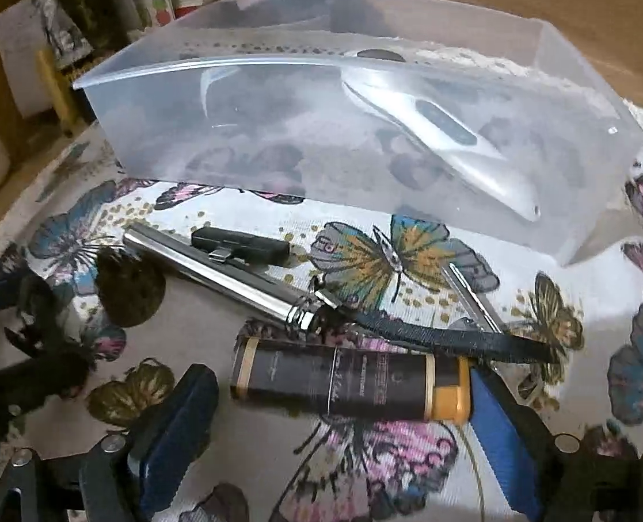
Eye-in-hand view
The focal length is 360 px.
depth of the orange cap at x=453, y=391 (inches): 3.9
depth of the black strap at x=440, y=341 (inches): 4.7
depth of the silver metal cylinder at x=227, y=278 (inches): 5.3
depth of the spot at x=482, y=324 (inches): 4.8
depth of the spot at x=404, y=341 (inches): 4.8
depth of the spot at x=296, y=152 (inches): 5.8
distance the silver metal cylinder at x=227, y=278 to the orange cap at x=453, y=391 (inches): 3.6
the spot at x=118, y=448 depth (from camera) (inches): 2.6
